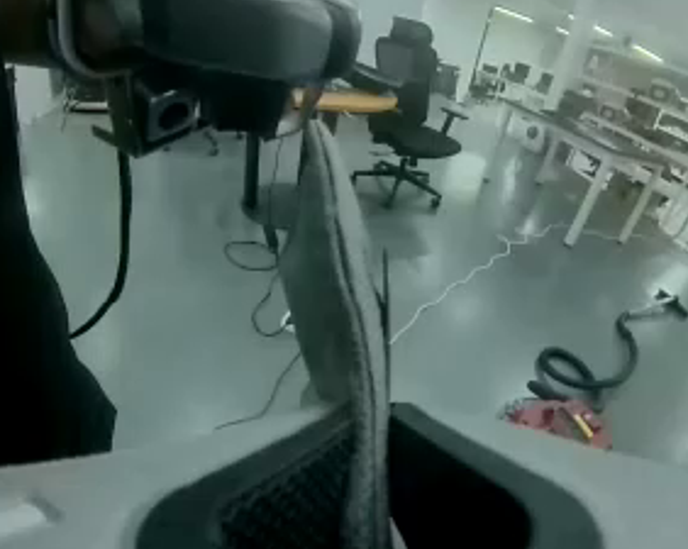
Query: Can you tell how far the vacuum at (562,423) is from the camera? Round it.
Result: About 72 centimetres.
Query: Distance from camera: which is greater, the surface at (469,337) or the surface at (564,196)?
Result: The surface at (564,196).
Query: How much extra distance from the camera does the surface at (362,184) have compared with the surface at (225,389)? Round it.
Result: About 135 centimetres.
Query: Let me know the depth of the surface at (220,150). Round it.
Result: About 261 centimetres.
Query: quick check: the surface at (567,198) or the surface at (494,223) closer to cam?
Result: The surface at (494,223).
